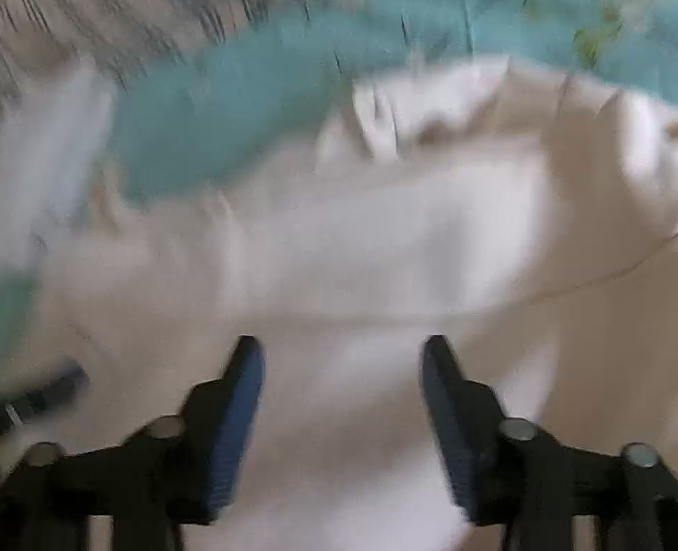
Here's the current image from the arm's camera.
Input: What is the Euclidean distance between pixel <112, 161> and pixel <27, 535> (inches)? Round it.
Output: 19 in
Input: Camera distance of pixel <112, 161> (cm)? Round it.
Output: 44 cm
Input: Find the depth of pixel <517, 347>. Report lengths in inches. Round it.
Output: 6 in
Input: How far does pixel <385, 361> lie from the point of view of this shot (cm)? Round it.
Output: 19 cm
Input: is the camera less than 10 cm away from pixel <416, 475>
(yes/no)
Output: No
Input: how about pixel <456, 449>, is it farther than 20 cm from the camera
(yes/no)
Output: No
